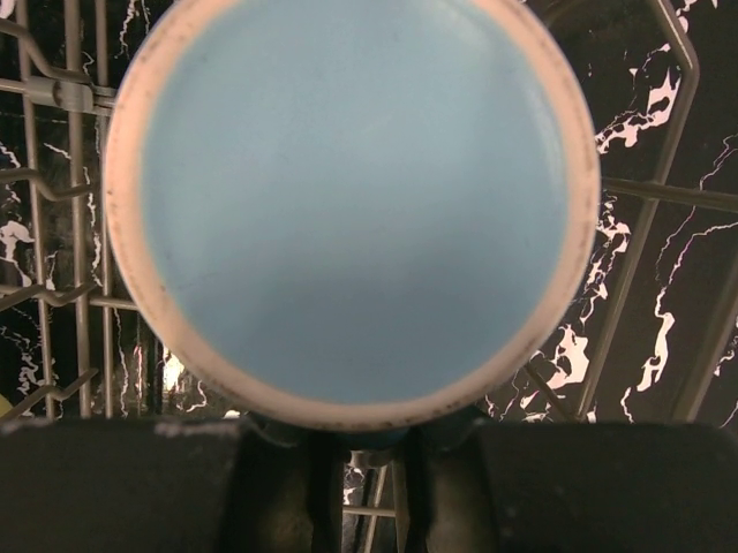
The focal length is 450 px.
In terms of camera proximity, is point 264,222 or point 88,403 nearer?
point 264,222

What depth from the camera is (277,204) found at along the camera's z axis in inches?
2.77

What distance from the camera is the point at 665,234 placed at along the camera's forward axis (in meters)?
0.25

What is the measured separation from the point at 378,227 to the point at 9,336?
0.891ft

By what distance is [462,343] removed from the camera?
71mm

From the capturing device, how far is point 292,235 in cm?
7.1

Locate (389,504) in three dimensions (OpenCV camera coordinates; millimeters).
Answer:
(10, 145, 293)

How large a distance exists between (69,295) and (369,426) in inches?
9.16

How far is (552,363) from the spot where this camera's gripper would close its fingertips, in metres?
0.17

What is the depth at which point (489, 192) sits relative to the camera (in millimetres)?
70

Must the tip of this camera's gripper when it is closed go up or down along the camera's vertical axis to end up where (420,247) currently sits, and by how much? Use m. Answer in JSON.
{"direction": "up", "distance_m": 0.025}

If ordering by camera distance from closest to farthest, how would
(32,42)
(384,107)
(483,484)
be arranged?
(483,484), (384,107), (32,42)

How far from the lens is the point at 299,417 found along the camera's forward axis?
0.240ft

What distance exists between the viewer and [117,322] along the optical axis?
0.25m

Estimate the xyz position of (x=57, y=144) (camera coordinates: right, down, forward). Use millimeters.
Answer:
(-156, -67, 220)

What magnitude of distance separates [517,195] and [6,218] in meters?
0.26

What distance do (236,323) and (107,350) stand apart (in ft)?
0.74

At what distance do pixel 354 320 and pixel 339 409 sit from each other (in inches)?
0.55

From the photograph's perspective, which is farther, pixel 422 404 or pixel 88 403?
pixel 88 403

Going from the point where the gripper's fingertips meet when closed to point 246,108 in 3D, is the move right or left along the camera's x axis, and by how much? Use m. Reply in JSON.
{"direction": "left", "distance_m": 0.018}

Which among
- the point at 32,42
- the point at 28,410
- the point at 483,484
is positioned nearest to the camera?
the point at 483,484

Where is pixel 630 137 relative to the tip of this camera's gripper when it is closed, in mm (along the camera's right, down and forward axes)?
(135, -94, 84)

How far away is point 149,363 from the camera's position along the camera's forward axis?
25.7 cm

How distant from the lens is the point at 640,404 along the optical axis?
281 millimetres

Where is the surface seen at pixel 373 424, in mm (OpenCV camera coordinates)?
(0, 23, 71)

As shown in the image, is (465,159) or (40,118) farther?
(40,118)

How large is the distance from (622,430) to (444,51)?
5.9 centimetres
